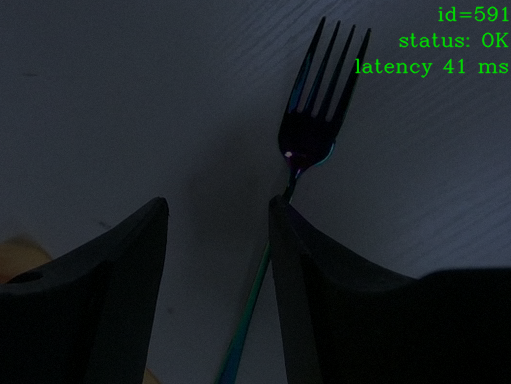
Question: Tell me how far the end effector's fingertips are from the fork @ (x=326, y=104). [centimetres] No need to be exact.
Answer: 6 cm

